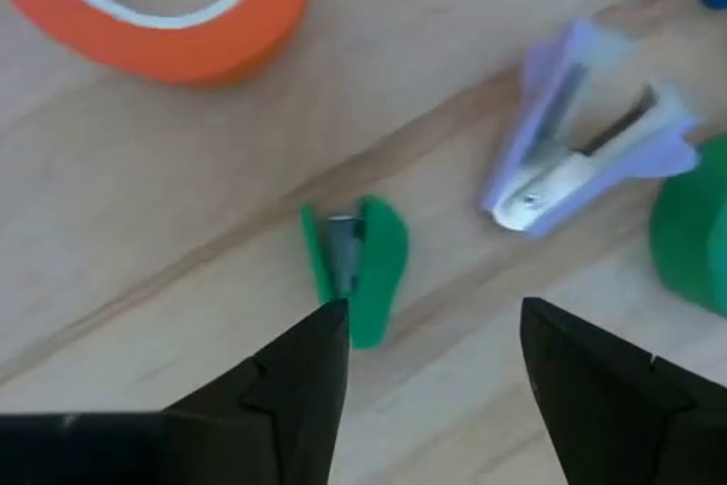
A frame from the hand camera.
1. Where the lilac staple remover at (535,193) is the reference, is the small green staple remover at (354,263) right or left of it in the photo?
left
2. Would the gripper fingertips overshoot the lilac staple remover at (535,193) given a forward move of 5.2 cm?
yes
